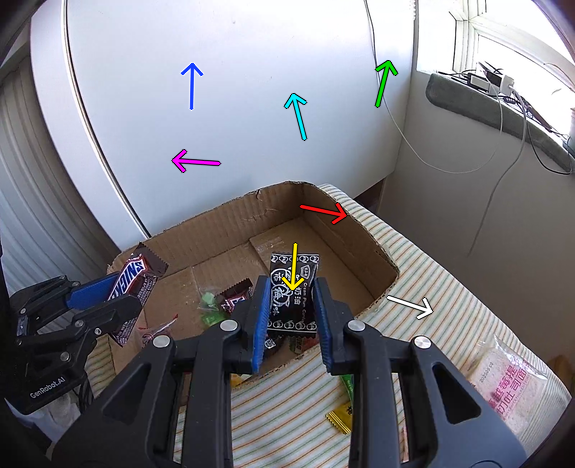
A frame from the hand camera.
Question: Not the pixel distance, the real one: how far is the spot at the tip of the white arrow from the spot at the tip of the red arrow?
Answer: 0.145 metres

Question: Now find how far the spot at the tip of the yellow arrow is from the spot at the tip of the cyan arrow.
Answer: 0.252 metres

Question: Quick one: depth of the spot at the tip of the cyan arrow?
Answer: 0.258 metres

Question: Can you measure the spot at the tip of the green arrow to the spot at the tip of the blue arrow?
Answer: 0.374 metres

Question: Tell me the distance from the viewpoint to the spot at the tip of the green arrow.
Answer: 0.317 metres

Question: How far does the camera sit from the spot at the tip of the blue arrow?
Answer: 0.160 metres

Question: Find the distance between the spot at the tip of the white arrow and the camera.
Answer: 0.193 metres

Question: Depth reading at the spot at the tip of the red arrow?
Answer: 0.219 metres

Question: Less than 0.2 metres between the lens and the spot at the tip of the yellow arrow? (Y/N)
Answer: Y

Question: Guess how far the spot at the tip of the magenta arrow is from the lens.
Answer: 0.211 metres

